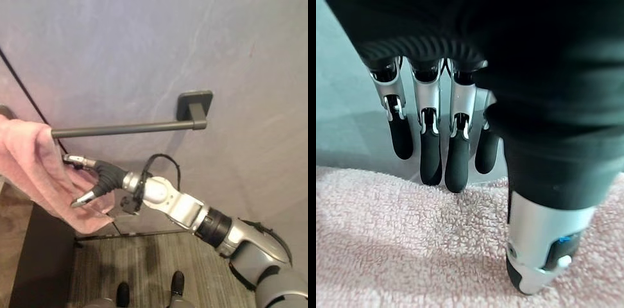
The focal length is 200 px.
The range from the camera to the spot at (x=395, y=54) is 3 inches.
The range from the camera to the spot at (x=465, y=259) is 4 inches.
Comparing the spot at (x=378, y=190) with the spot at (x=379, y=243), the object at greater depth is the spot at (x=378, y=190).
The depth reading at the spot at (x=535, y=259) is 3 inches.
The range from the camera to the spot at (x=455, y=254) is 4 inches.
